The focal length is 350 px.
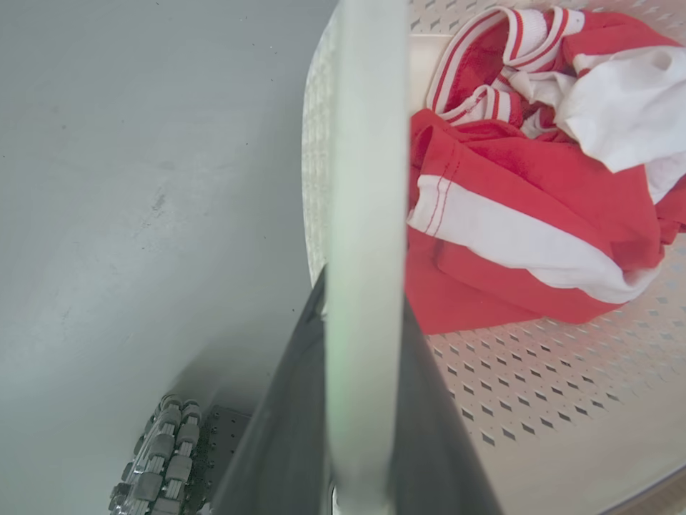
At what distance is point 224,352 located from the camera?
464 millimetres

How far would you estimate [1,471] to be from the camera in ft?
1.401

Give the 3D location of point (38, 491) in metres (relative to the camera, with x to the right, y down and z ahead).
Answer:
(-0.376, 0.290, 0.441)

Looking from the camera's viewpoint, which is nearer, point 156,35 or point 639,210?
point 639,210

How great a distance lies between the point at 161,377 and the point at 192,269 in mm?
144

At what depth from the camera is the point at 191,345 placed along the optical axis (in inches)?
17.81

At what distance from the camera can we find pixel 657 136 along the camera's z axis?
6.97 inches

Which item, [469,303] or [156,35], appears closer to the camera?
[469,303]

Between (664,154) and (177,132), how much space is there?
43.1 centimetres

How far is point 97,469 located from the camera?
1.494 ft

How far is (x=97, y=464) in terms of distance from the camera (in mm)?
454

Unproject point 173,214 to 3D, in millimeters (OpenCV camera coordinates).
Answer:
(-193, -49, 410)

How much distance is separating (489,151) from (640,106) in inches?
3.30

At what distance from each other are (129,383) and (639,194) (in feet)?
1.761

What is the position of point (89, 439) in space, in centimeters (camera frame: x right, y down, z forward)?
(-31.2, 22.4, 44.6)

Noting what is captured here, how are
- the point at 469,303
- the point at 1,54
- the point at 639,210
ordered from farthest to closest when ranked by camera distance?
the point at 1,54 > the point at 469,303 > the point at 639,210

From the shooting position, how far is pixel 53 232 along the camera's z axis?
39.1 cm

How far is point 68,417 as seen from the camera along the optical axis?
1.426ft

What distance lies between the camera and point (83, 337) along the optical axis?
0.420 metres

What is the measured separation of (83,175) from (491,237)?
1.371ft

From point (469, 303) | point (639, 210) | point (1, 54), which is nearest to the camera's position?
point (639, 210)

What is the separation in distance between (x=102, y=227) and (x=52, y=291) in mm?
92

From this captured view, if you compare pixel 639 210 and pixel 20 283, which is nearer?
pixel 639 210
